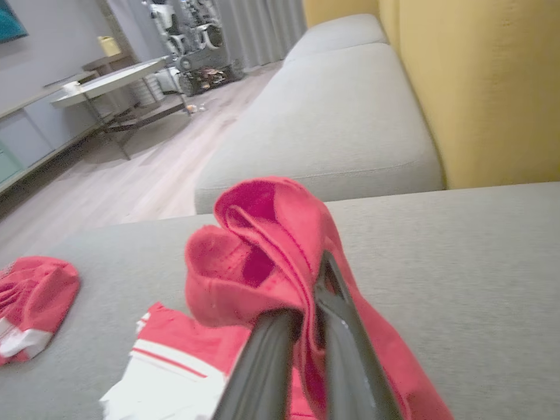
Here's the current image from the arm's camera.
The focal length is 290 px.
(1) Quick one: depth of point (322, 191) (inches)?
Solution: Point (322, 191) is at a depth of 23.1 inches.
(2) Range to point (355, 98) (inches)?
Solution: Seen from the camera, point (355, 98) lies at a depth of 31.0 inches.
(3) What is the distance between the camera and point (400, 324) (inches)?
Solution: In this image, the depth of point (400, 324) is roughly 9.6 inches.
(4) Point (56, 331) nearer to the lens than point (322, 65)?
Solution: yes
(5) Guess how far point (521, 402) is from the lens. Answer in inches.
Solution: The photo places point (521, 402) at a depth of 6.9 inches.
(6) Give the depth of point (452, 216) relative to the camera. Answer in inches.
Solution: The distance from the camera to point (452, 216) is 13.5 inches.
